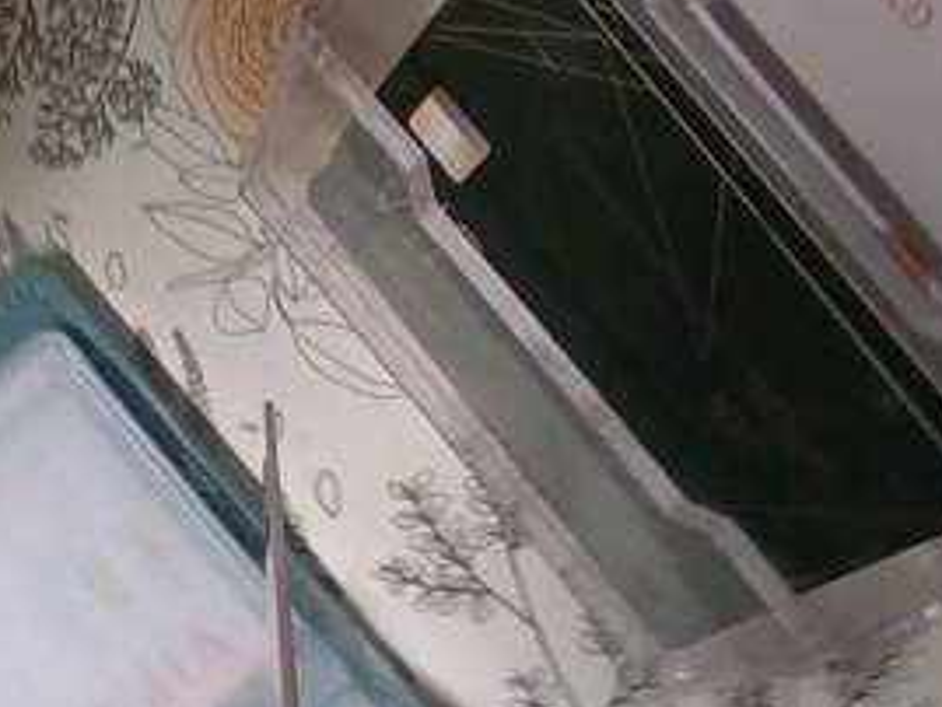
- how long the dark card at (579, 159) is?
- 8.5 centimeters
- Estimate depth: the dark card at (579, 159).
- 16.5 centimeters
